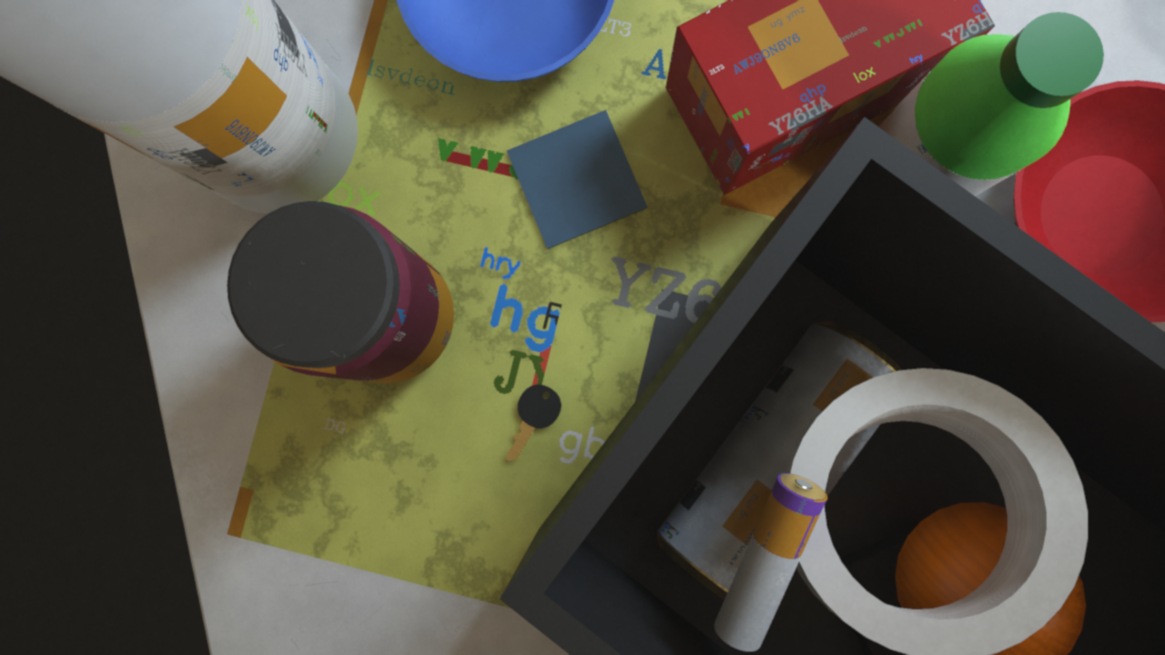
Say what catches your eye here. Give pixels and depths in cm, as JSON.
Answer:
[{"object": "box", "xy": [803, 72], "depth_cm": 39.8}, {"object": "jar", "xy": [338, 296], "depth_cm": 34.3}]

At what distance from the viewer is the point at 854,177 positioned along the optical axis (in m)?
0.301

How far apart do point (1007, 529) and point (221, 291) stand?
15.50 inches

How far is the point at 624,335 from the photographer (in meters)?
0.469

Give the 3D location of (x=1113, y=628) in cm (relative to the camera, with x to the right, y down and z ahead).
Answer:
(26.3, 14.9, 44.7)

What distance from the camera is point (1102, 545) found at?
1.477 feet

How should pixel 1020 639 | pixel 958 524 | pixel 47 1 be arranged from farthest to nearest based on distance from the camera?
pixel 958 524 → pixel 1020 639 → pixel 47 1

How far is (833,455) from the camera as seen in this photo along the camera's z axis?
0.334m

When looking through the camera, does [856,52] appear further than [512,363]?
No

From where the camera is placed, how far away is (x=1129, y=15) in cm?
47.7

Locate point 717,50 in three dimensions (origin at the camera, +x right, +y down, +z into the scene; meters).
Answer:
(0.060, -0.123, 0.400)

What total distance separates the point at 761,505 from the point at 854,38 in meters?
0.211

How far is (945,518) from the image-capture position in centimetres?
38.9

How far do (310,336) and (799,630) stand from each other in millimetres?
280

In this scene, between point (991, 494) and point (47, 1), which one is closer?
point (47, 1)

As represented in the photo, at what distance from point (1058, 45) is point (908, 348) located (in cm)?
18.4

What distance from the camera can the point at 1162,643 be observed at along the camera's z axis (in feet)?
1.461

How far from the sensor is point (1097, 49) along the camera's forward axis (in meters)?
0.312
